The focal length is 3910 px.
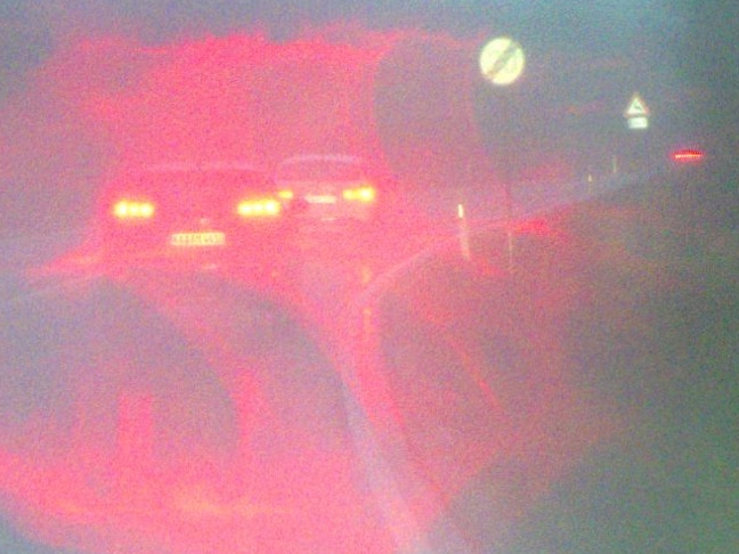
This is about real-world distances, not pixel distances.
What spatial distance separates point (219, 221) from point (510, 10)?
14094mm

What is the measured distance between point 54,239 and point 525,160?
565 inches

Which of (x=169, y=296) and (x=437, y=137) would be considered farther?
(x=437, y=137)

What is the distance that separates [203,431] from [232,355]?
72 centimetres

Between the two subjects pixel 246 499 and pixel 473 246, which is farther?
pixel 473 246

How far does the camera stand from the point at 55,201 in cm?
3405

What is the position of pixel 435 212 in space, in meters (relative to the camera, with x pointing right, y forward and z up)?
(0.80, 47.72, 0.79)

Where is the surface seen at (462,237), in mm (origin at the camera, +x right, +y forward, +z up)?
(1125, 47695, 473)

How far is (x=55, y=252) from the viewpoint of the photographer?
34.1m

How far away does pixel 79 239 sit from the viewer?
34186 millimetres

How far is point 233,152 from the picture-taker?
3392cm

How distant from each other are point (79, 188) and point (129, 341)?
4.58 feet

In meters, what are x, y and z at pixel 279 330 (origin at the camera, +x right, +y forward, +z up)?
(-0.78, 34.15, -0.46)

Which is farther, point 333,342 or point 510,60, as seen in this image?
point 510,60

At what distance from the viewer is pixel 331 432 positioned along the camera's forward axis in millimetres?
33903

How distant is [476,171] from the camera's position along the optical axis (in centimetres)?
4768

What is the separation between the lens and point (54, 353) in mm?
33891

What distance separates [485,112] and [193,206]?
13.9m

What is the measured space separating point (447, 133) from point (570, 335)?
113 inches

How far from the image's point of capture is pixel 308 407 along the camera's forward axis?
33877mm

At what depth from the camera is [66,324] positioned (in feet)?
112
